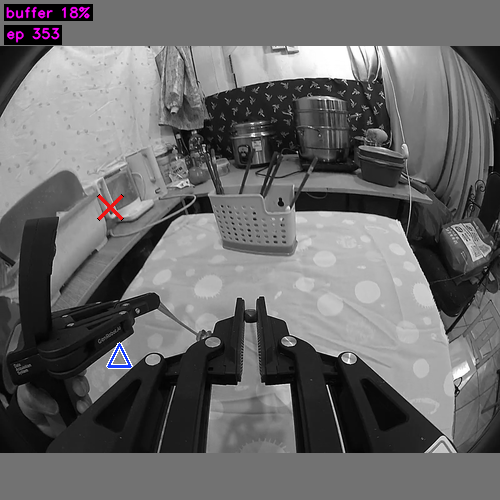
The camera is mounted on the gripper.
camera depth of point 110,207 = 58.7 centimeters
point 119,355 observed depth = 28.0 centimeters
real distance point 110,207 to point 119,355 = 56.9 centimeters
